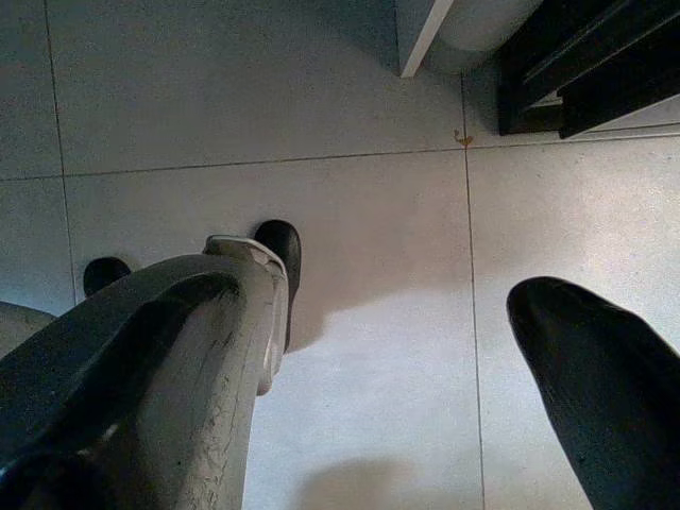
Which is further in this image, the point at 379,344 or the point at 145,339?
the point at 379,344

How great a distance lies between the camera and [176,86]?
575 millimetres

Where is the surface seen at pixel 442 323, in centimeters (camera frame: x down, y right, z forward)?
(10.5, 14.7, 62.0)

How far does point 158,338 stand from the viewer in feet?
0.220

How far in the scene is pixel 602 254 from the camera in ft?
2.017

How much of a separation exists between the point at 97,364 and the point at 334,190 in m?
0.543

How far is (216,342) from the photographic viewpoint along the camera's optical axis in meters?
0.092

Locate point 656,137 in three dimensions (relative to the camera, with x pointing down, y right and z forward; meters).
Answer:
(-0.157, 0.439, 0.598)

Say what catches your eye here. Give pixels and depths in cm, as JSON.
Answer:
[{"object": "floor tiles", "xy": [362, 190], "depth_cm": 59.6}]

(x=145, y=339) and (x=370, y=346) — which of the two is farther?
(x=370, y=346)

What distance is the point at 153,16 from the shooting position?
0.566 m

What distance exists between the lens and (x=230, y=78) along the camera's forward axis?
57.5 cm

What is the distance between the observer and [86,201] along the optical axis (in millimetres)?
588

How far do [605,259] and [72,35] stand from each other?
2.597 ft

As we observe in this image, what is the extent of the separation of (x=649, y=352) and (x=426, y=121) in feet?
1.847

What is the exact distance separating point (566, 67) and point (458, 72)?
0.582 feet

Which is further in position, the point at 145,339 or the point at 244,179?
the point at 244,179

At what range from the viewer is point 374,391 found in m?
0.630
